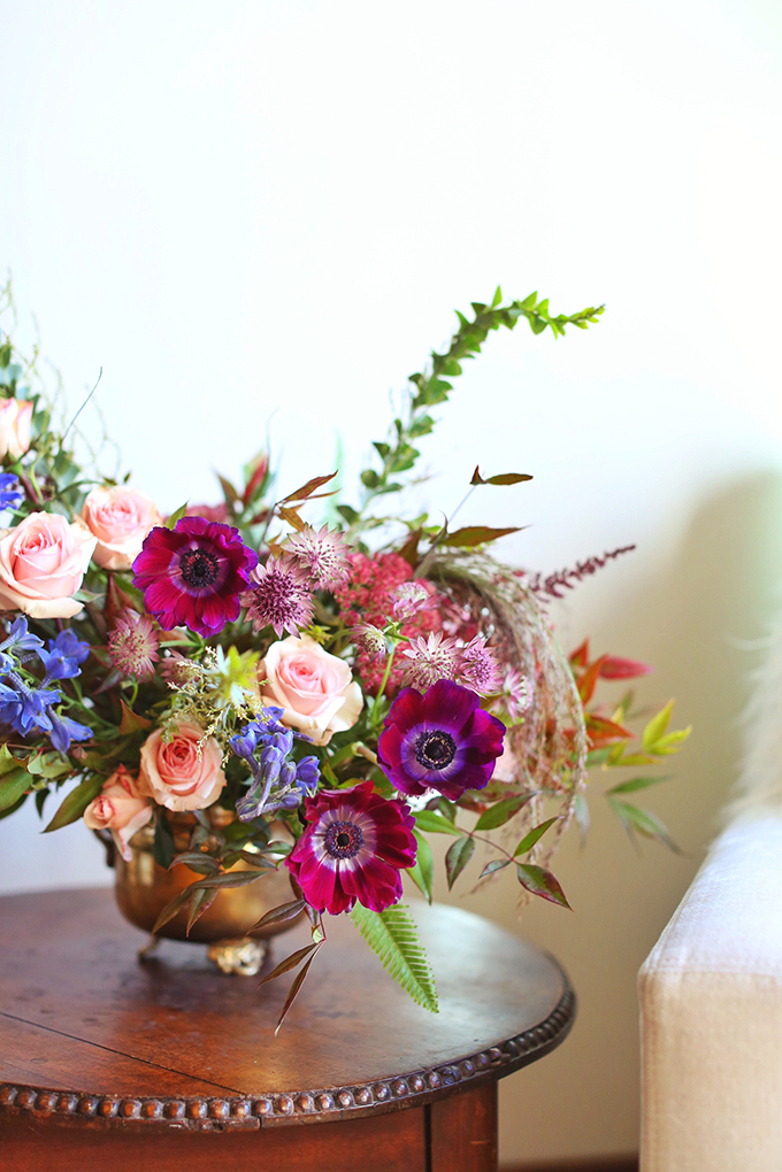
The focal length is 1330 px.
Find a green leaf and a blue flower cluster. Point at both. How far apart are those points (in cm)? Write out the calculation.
Green leaf: pixel (399, 950), depth ≈ 79.9 cm
Blue flower cluster: pixel (273, 766), depth ≈ 76.1 cm
Offset across the image ≈ 13.7 cm
Depth offset = 79.9 - 76.1 = 3.8 cm
Total distance = √(offset across the image² + depth offset²) = √(13.7² + 3.8²) = 14.2 cm
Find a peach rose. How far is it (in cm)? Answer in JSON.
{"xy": [309, 688], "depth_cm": 79.7}
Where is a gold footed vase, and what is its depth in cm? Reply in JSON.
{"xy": [220, 917], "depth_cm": 94.4}
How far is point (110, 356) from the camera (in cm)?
129.5
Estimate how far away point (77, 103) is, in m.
1.27
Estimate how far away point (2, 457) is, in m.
0.88
